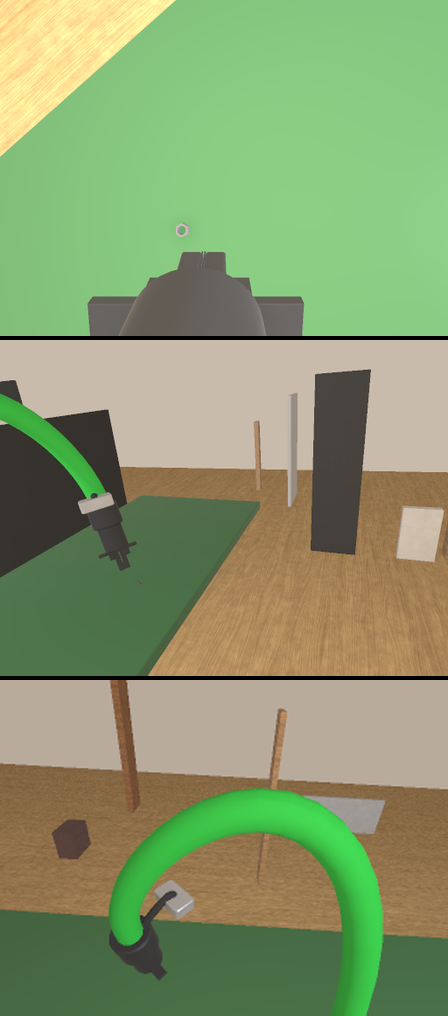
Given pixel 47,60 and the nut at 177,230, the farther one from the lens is pixel 47,60.
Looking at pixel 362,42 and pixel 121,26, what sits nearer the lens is pixel 362,42.
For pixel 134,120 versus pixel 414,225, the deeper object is pixel 134,120.
